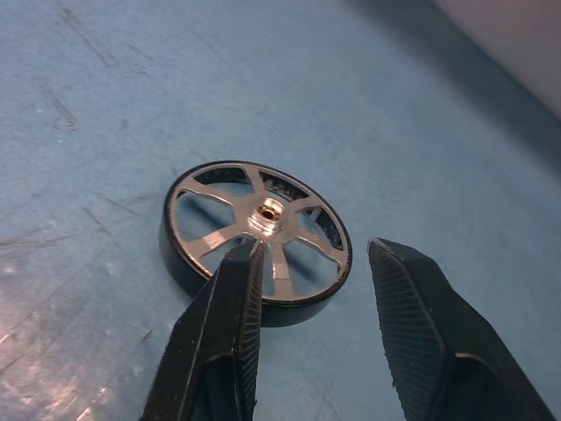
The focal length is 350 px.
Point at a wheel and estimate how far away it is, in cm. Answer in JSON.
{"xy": [269, 214], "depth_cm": 15.1}
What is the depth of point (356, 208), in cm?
22.5
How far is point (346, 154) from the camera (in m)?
0.247
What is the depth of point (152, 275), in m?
0.145
